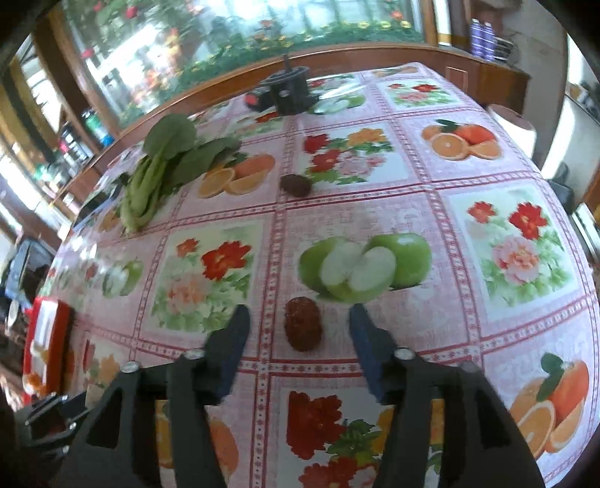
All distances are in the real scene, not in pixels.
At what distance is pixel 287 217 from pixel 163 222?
146mm

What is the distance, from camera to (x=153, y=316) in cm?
15.8

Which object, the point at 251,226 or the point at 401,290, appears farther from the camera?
the point at 251,226

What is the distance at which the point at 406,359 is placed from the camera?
0.226ft

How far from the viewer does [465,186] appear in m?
0.14

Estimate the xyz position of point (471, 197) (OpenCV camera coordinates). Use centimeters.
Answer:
(13.4, -4.1, 13.9)

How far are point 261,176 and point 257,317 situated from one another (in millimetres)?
139

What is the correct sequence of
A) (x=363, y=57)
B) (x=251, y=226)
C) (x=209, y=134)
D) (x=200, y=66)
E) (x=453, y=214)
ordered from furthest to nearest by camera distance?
(x=200, y=66)
(x=363, y=57)
(x=209, y=134)
(x=251, y=226)
(x=453, y=214)

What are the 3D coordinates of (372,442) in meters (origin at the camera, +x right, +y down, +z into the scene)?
(0.038, 0.098, 0.083)

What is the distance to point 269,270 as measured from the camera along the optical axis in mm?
156

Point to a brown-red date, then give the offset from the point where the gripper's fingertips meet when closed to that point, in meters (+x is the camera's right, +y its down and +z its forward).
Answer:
[303,329], offset (0.002, 0.006, -0.008)

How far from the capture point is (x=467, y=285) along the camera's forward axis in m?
0.11

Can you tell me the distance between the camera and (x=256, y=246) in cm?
17.0

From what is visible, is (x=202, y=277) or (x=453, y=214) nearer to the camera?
(x=453, y=214)

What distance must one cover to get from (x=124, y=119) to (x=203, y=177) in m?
1.34

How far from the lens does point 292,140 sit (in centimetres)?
24.4

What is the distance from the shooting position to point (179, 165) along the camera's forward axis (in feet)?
0.86

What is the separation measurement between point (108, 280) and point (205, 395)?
23.9 centimetres

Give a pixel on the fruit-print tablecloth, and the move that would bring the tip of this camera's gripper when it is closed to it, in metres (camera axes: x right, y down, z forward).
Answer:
(413, 210), offset (0.082, -0.065, 0.022)
